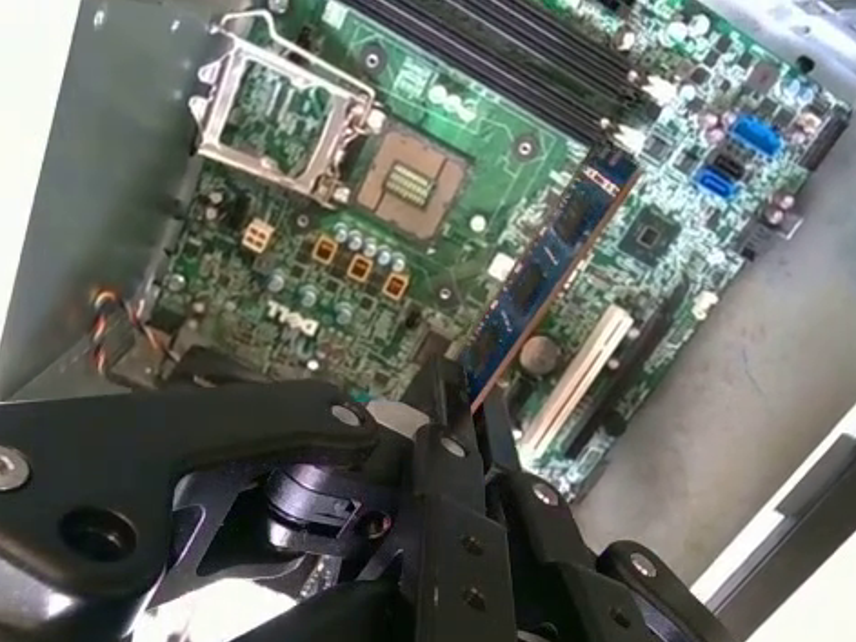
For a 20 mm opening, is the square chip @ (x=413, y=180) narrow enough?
Nope.
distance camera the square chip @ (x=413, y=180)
324 mm.
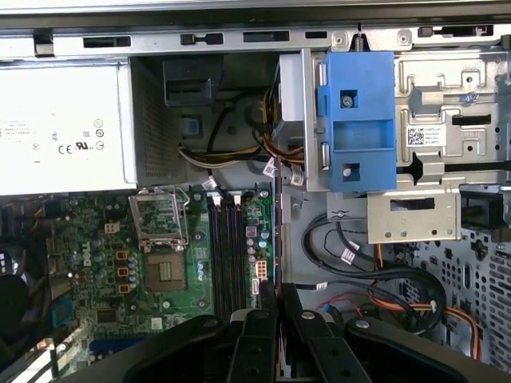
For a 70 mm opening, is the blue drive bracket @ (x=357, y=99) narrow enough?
Yep.
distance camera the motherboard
342 mm.
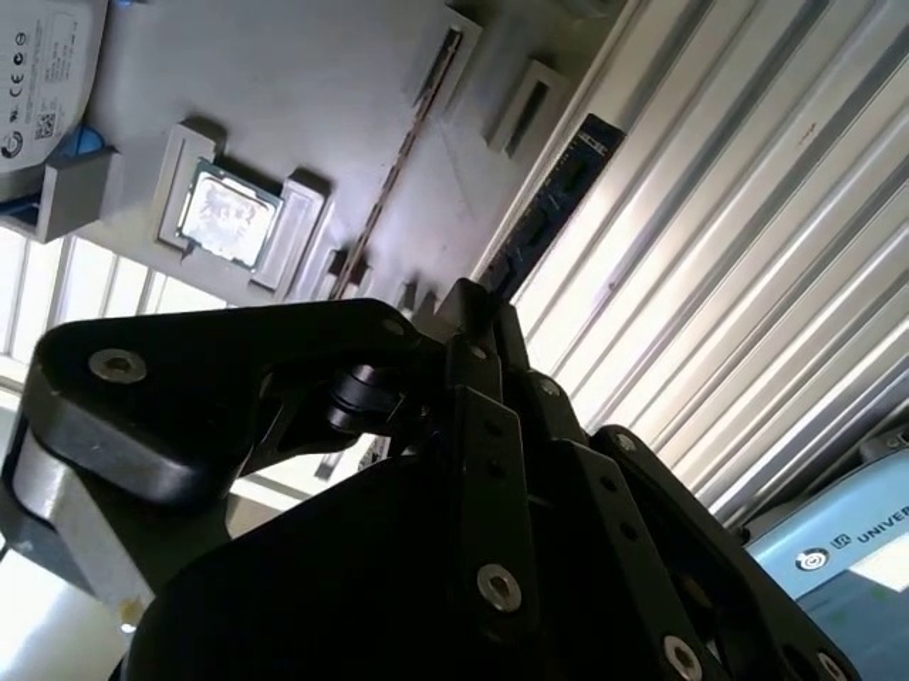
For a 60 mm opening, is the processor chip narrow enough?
Yep.
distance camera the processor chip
235 mm.
